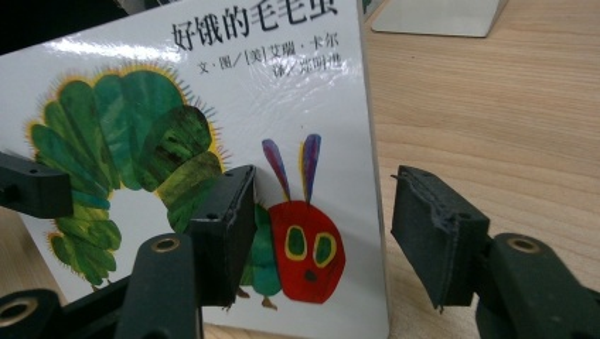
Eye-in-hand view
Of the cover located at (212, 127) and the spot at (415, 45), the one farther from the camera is the spot at (415, 45).
